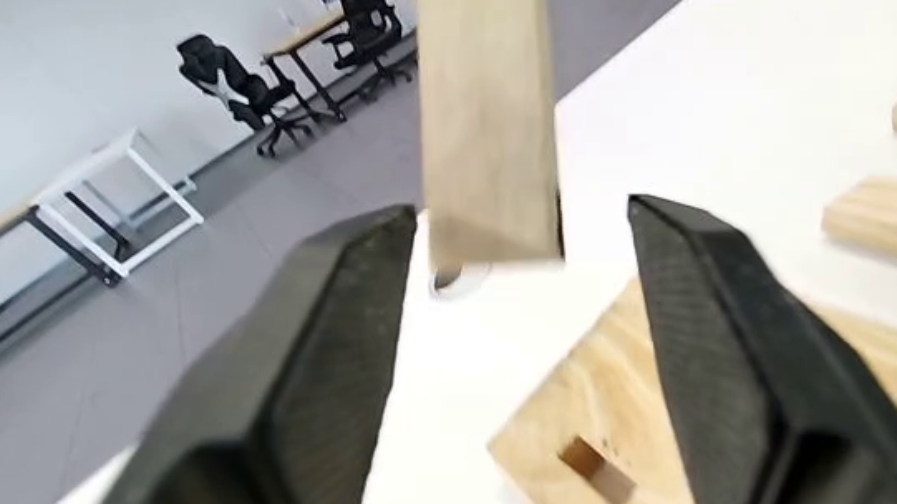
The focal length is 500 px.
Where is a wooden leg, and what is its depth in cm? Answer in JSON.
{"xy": [484, 15], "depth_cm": 10.6}
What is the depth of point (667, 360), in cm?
8.3
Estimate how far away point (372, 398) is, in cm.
7.8
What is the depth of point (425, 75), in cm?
10.8
